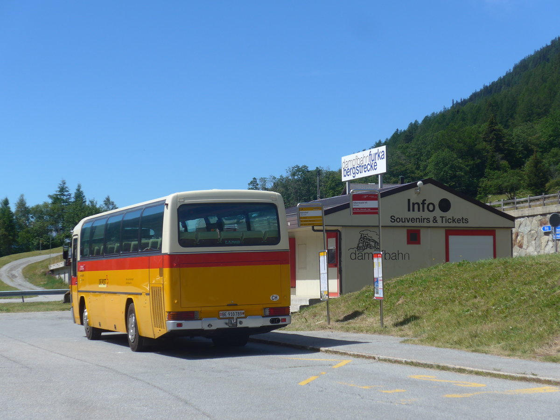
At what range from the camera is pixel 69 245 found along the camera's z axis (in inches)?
804

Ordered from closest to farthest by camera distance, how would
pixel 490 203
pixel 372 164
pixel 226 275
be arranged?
pixel 226 275, pixel 372 164, pixel 490 203

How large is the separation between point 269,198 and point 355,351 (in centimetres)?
361

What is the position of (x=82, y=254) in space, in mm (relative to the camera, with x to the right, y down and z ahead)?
(-5610, 1252, 18062)

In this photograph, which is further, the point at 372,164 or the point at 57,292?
the point at 57,292

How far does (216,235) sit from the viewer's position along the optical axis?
12.9 meters

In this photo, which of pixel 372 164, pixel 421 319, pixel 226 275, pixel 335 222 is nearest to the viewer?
pixel 226 275

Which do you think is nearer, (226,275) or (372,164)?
(226,275)

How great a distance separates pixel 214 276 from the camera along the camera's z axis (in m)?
12.7

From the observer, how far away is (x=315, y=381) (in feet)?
30.5

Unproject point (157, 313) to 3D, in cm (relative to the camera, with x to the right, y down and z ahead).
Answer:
(-246, 208, 1273)

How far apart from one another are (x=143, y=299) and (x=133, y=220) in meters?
1.84

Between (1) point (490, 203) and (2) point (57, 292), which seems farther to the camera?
(1) point (490, 203)

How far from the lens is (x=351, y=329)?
1623 centimetres

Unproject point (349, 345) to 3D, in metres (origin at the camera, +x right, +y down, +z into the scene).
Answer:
(1.43, 2.80, 13.17)

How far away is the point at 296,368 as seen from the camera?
1062 cm

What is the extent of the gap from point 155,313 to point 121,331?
262 centimetres

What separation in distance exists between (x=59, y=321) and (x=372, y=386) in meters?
19.7

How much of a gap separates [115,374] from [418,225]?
1793cm

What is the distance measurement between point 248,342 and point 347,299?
4419 mm

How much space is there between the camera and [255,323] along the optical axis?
12867mm

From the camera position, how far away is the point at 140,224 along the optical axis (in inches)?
544

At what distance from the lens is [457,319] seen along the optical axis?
14.0m
